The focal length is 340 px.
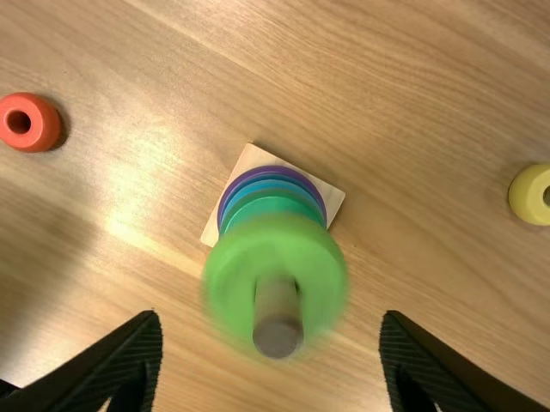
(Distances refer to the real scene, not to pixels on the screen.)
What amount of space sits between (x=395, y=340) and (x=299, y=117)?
203 mm

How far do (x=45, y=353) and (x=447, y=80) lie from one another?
408 millimetres

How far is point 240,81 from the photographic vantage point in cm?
25.2

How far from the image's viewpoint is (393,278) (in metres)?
0.281

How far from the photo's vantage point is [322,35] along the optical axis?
0.808 ft

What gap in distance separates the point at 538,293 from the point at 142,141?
0.355m

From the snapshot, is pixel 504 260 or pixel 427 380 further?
pixel 504 260

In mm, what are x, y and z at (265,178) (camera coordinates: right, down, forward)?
(-2, -18, 209)

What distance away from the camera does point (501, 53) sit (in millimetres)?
248

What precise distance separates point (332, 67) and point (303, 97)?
0.100 ft

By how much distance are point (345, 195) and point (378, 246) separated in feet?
0.170

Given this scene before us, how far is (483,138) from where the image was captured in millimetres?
260

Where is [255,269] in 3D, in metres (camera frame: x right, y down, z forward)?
(-0.005, 0.023, 0.127)

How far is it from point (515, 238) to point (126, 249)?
323 mm

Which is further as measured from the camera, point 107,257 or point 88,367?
point 107,257

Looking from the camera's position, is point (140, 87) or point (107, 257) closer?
point (140, 87)

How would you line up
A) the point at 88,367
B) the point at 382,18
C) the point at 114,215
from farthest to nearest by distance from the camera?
the point at 114,215, the point at 382,18, the point at 88,367

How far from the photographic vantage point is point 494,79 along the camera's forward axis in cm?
25.1

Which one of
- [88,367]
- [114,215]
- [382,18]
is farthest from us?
[114,215]

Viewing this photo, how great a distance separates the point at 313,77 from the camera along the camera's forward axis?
0.252 m

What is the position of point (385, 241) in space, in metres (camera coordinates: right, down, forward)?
(0.096, 0.028, 0.275)

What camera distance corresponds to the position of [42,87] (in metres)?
0.253

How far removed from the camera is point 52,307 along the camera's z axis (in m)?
0.286
